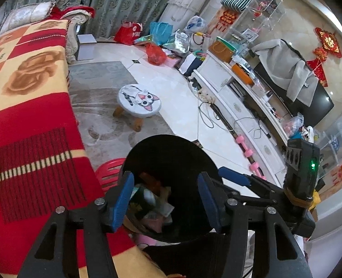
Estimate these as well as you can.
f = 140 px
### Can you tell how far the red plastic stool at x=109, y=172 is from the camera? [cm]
41.9

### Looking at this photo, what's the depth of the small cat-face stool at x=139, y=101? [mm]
761

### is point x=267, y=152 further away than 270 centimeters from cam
No

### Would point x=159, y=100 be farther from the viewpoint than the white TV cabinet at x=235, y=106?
No

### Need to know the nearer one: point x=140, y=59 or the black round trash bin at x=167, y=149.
black round trash bin at x=167, y=149

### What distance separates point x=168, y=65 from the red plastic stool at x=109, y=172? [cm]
163.1

